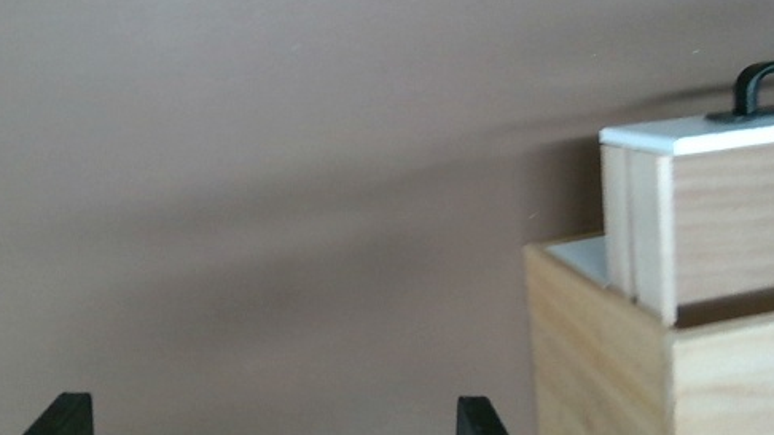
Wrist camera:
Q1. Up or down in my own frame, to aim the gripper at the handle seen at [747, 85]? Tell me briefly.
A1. Move up.

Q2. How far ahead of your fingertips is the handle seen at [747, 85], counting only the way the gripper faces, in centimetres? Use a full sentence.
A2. The fingertips would come level with the handle seen at [747, 85] after a forward move of 26.9 cm.

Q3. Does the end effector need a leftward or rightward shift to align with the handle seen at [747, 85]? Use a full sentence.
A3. Relative to my fingers, the handle seen at [747, 85] is on my right.

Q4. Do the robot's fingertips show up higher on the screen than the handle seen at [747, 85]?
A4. No.

